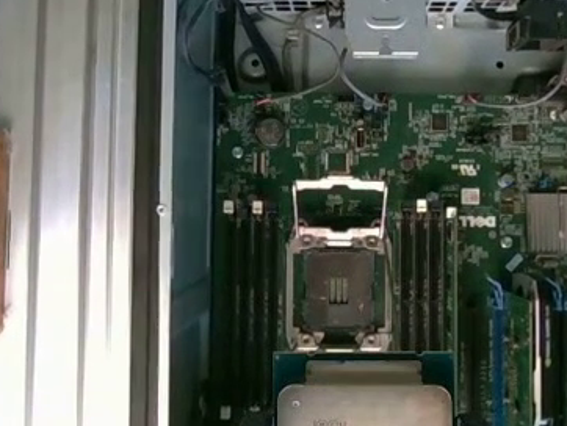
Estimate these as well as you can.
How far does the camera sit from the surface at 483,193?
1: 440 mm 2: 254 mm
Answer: 1
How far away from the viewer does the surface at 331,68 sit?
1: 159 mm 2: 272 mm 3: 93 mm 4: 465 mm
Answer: 4
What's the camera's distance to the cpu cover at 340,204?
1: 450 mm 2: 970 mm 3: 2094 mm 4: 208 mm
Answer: 1
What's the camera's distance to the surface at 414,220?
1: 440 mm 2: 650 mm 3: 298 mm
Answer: 1
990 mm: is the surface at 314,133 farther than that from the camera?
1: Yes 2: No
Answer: 2
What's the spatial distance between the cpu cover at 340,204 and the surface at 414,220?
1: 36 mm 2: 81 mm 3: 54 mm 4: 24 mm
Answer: 3
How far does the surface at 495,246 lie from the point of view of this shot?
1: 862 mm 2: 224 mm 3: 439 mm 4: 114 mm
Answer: 3
